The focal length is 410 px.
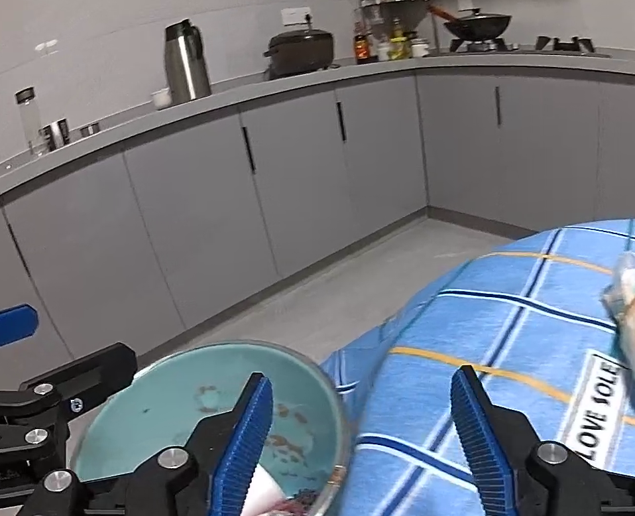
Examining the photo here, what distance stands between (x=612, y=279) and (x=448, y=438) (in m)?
0.197

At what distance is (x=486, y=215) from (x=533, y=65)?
0.686 m

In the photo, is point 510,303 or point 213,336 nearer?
point 510,303

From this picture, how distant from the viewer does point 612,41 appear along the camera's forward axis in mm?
1249

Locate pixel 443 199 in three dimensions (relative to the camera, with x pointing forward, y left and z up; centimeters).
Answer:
(180.9, -57.6, 27.4)

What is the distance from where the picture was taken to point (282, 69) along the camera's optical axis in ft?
5.211

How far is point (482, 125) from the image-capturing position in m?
1.469

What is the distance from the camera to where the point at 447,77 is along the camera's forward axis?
4.911 ft

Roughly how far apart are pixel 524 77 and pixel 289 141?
872 mm

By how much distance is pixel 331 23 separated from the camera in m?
1.924

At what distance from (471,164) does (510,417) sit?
167.8cm

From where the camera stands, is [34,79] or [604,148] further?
[34,79]

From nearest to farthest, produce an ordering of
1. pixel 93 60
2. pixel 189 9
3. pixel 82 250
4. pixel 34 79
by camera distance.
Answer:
pixel 82 250 < pixel 34 79 < pixel 93 60 < pixel 189 9

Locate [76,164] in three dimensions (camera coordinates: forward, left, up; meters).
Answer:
(0.968, 0.668, 0.259)

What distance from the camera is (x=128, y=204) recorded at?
3.594ft

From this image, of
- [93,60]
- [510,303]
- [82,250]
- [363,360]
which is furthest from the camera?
[93,60]

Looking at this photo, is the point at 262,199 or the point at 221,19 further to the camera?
the point at 221,19

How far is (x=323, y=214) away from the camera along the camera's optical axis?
1550 millimetres

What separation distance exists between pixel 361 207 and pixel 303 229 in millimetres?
286

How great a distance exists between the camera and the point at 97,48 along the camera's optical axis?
4.369ft

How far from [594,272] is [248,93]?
1.151m

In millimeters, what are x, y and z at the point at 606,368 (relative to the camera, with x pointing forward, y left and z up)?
(211, -186, -71)

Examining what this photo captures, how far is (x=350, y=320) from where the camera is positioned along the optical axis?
4.427 feet
